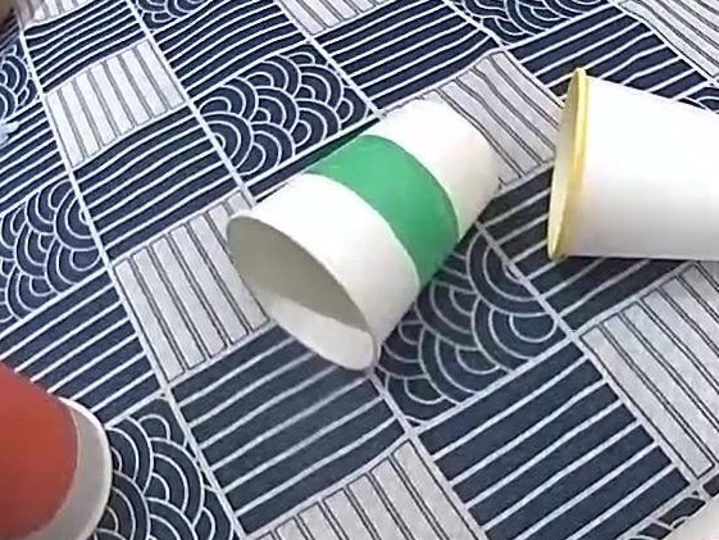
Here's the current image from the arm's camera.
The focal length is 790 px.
Suppose the image were accidentally flipped left-to-right. On which side of centre would the yellow-rimmed white cup at [679, 193] then be, left or right? left
After a left-right flip of the picture, where would the green-banded cup at [372, 231] sit relative to the yellow-rimmed white cup at [679, 193]: right or left? right
